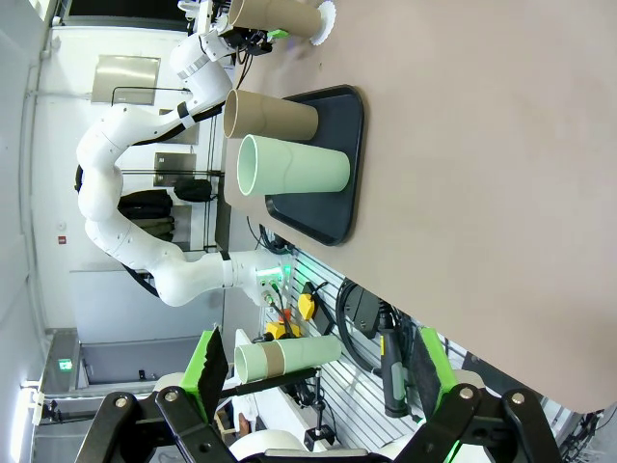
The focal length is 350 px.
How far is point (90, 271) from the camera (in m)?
3.857
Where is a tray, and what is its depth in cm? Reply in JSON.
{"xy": [322, 216], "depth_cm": 61.0}
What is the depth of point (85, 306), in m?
3.928
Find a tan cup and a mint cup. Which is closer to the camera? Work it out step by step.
Tan cup: at (252, 113), depth ≈ 54.1 cm
Mint cup: at (275, 166), depth ≈ 46.0 cm
Depths: 46.0 < 54.1
Answer: mint cup
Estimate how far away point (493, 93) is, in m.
0.308
